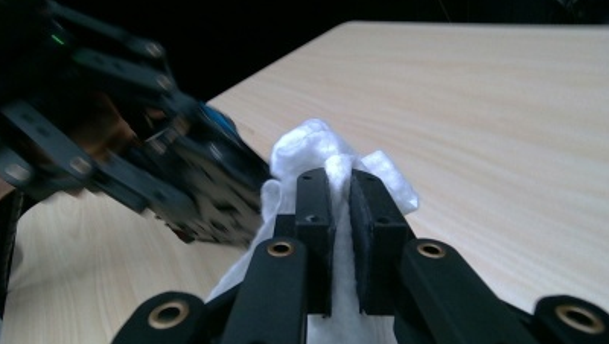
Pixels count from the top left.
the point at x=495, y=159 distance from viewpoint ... 245 millimeters
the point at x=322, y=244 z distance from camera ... 74 millimeters
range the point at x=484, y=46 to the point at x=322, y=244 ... 402 millimeters
